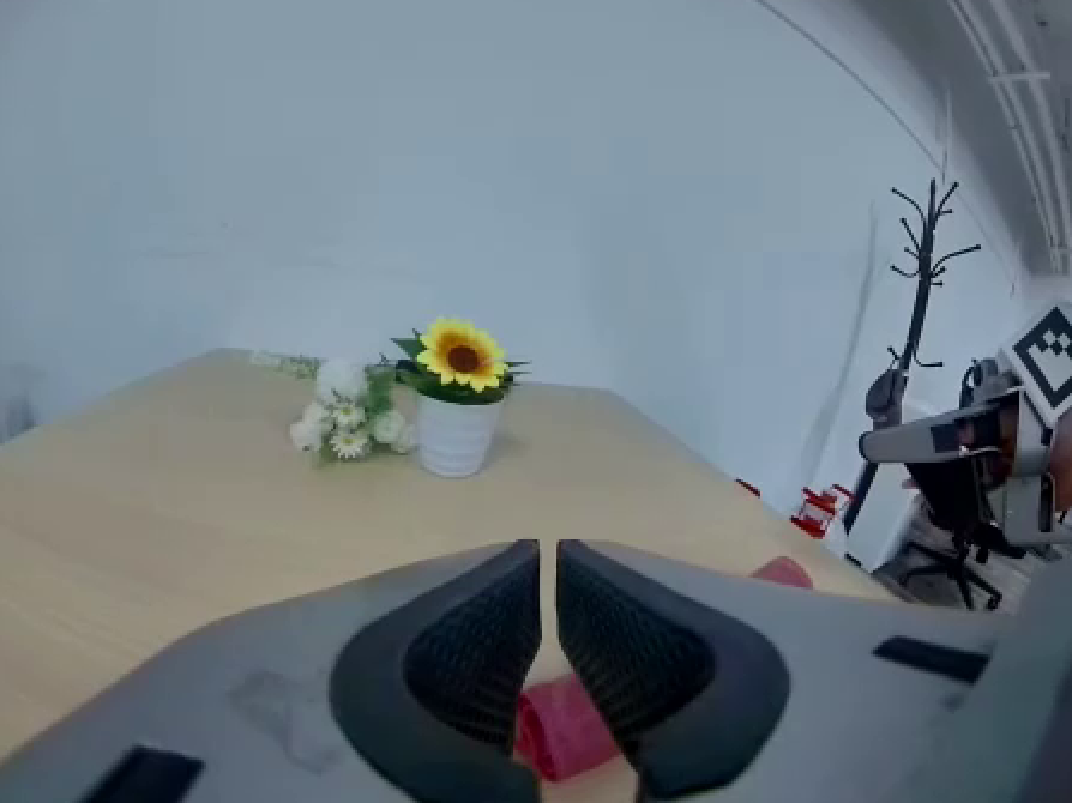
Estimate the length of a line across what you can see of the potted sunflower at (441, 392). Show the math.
Real size ≈ 15.9 cm
Edges: (418, 451), (470, 324)
Size in the image = √((470 − 418)² + (451 − 324)²) = 137 px
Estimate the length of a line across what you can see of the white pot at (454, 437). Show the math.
Real size ≈ 8.2 cm
Edges: (418, 435), (490, 439)
Size in the image = √((490 − 418)² + (439 − 435)²) = 72 px
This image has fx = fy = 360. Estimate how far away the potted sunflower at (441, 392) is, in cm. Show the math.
Depth = focal length × real size ÷ size in the image = 360 × 15.9 ÷ 137 = 41.8 cm
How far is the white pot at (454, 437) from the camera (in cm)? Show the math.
Depth = focal length × real size ÷ size in the image = 360 × 8.2 ÷ 72 = 41.0 cm
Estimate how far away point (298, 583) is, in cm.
21.2
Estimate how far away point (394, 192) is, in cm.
74.1
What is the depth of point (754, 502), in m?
0.460
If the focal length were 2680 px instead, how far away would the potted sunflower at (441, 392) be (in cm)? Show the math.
Depth = focal length × real size ÷ size in the image = 2680 × 15.9 ÷ 137 = 311.0 cm
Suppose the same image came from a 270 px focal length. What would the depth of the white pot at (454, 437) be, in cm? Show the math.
Depth = focal length × real size ÷ size in the image = 270 × 8.2 ÷ 72 = 30.8 cm
